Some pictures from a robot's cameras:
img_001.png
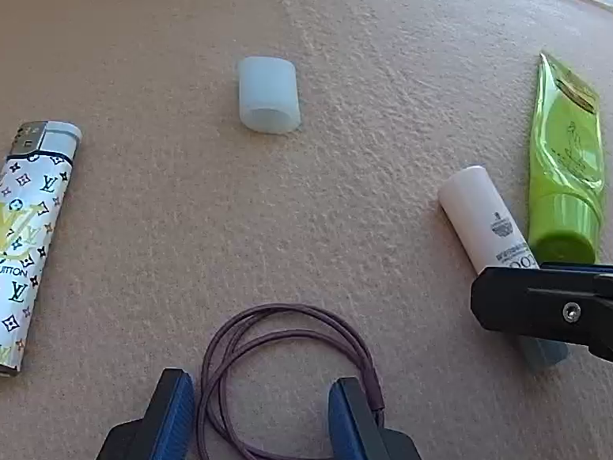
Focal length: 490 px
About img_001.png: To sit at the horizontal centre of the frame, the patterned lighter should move right.
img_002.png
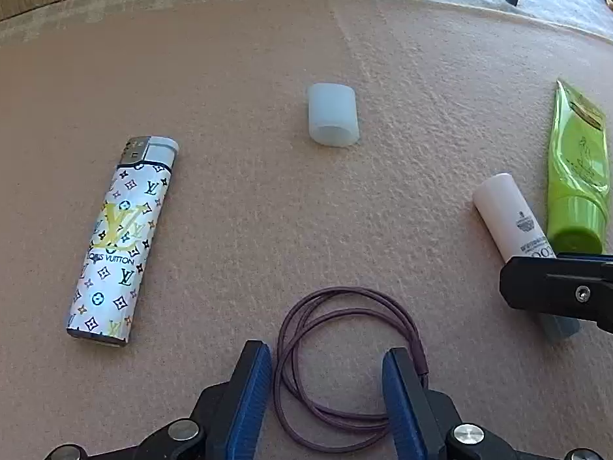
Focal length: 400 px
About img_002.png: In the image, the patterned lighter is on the left.
